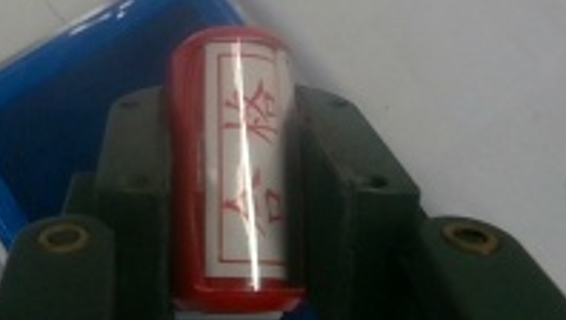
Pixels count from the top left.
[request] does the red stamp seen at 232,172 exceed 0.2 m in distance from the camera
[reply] No.
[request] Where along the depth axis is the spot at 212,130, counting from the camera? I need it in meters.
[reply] 0.094 m.
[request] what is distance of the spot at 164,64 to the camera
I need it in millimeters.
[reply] 160 mm.
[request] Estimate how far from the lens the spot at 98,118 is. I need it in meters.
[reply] 0.151 m.
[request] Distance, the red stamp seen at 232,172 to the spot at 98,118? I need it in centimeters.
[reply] 7.1 cm.
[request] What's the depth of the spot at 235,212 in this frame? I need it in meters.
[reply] 0.091 m.
